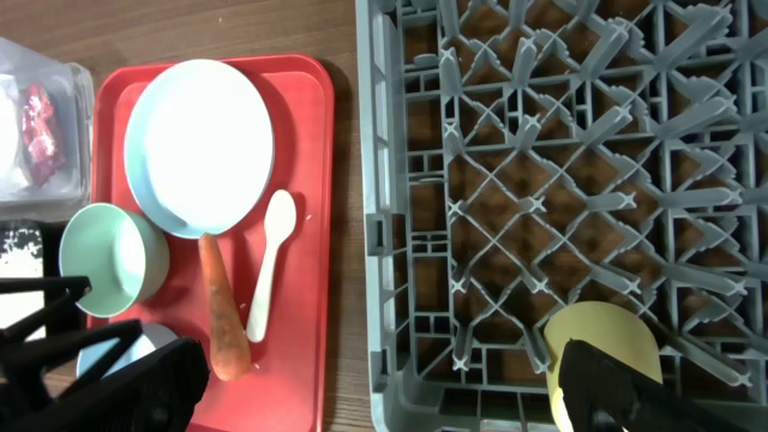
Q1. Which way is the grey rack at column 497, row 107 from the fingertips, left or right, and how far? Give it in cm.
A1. right by 9.5 centimeters

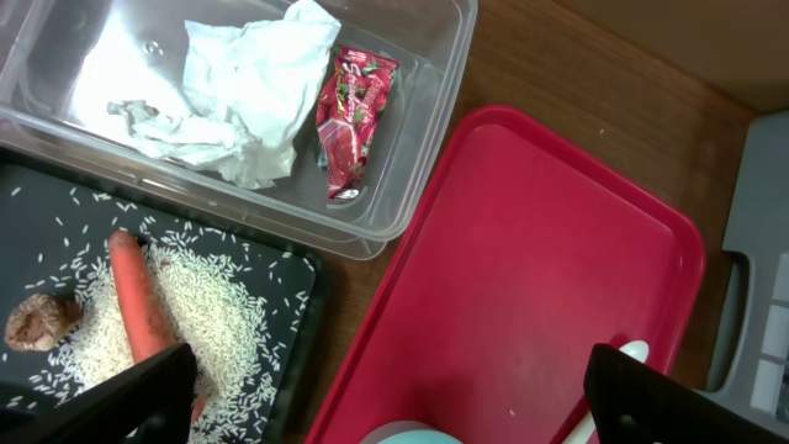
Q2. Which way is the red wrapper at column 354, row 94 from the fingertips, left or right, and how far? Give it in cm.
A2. left by 3.3 centimeters

